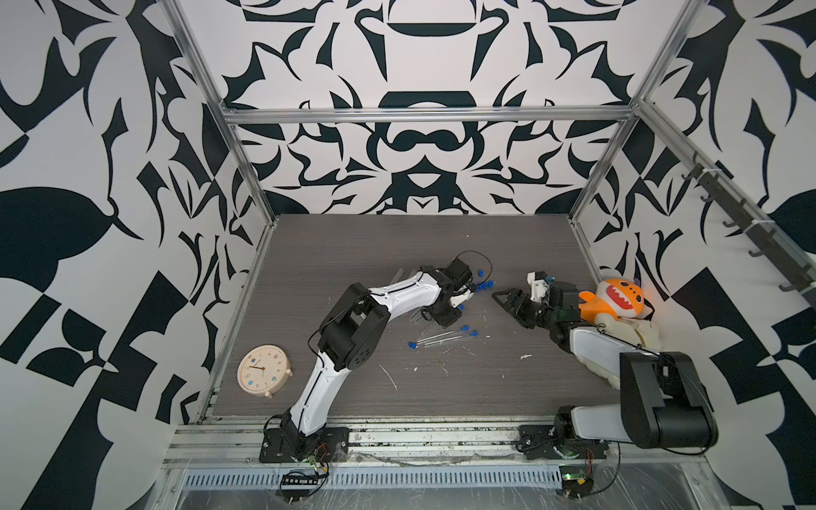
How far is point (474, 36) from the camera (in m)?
0.821
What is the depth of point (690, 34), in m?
0.783
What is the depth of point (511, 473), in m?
0.717
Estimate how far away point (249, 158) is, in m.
1.098
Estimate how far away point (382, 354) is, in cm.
89.6
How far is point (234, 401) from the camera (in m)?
0.824
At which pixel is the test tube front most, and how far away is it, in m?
(474, 333), 0.930 m
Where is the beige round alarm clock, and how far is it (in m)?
(264, 369), 0.838 m
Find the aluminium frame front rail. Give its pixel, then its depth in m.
(190, 444), 0.763 m
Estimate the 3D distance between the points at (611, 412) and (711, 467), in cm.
44.1
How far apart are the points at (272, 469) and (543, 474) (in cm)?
60.6
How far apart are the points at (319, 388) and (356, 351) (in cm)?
12.7
